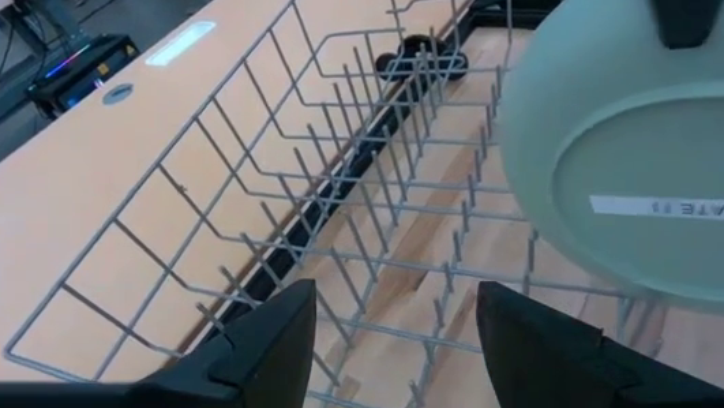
**Question:** If I drew a straight line from the spot at pixel column 556, row 64 to the plate seen at column 655, row 153, how long would it be? Measure in millimeters.
**Answer:** The distance is about 55mm.

**Question:** If I drew a straight line from the spot at pixel column 87, row 85 to the spot at pixel column 321, row 53, how long would it be? Measure in millimeters.
**Answer:** The distance is about 1643mm.

**Question:** If I drew a straight line from the spot at pixel column 645, row 168 to the spot at pixel column 561, row 385, how long would it be? Measure in millimeters.
**Answer:** The distance is about 156mm.

**Question:** If I drew a straight line from the spot at pixel column 191, row 229 to the spot at pixel column 311, row 210, how long would it be? Measure in millimeters.
**Answer:** The distance is about 171mm.

**Question:** Measure how much further back the spot at pixel column 191, row 229 is relative to the plate seen at column 655, row 153. Measure in millimeters.
**Answer:** Close to 387mm.

**Question:** What is the depth separation between the spot at pixel column 645, row 168 and the spot at pixel column 321, row 53, the farther of the two? Measure in millimeters.
**Answer:** The spot at pixel column 321, row 53 is 598mm farther back.

**Question:** Camera-to-spot at pixel column 556, row 64 range? Measure in millimeters.
**Answer:** About 184mm.

**Question:** Work out how far the spot at pixel column 311, row 210 is from the camera's viewpoint. Measure in millimeters.
**Answer:** Somewhere near 523mm.

